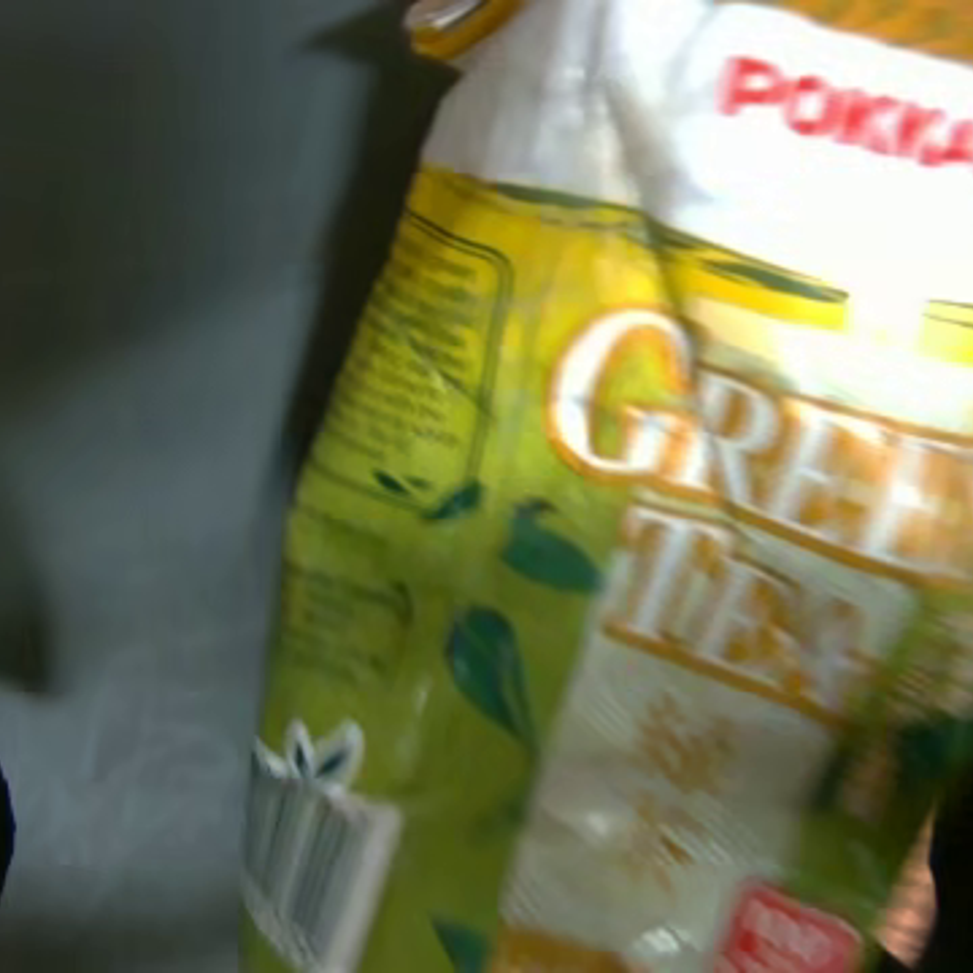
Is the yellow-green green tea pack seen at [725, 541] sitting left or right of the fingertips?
I'm going with right.
